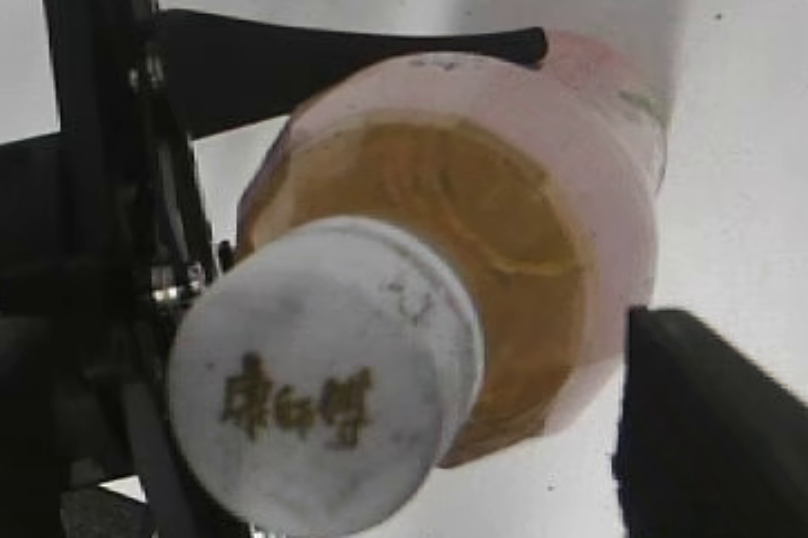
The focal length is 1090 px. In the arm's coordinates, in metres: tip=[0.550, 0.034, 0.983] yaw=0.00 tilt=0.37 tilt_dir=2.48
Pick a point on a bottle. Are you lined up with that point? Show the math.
Bottle: pixel (342, 315)
Going straight down, the gripper lands at: (340, 393)
Gap right in the image ≈ 0.003 m
Gap up in the image ≈ 0.012 m
Image right, in the arm's axes = (cos(yaw), sin(yaw)) = (cos(0.00), sin(0.00)) = (1.000, 0.000)
Image up, in the arm's axes = (-sin(yaw), cos(yaw)) = (0.000, 1.000)
Move = gap right * image right + gap up * image up = 0.003 * (1.000, 0.000) + 0.012 * (0.000, 1.000) = (0.003, 0.012) m
New position = tip + move = (0.550, 0.034) + (0.003, 0.012) = (0.553, 0.046) m
Length of the move = sqrt(0.003^2 + 0.012^2) = 0.012 m
Lined up (within 0.02 m)? 0.012 < 0.02, so yes
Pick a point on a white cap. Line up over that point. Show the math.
White cap: pixel (329, 362)
Going straight down, the gripper lands at: (340, 393)
Gap right in the image ≈ 0.002 m
Gap up in the image ≈ 0.007 m
Image right, in the arm's axes = (cos(yaw), sin(yaw)) = (cos(0.00), sin(0.00)) = (1.000, 0.000)
Image up, in the arm's axes = (-sin(yaw), cos(yaw)) = (0.000, 1.000)
Move = gap right * image right + gap up * image up = 0.002 * (1.000, 0.000) + 0.007 * (0.000, 1.000) = (0.002, 0.007) m
New position = tip + move = (0.550, 0.034) + (0.002, 0.007) = (0.552, 0.041) m
Length of the move = sqrt(0.002^2 + 0.007^2) = 0.007 m
Lined up to begin with (within 0.02 m)? 0.007 < 0.02, so yes
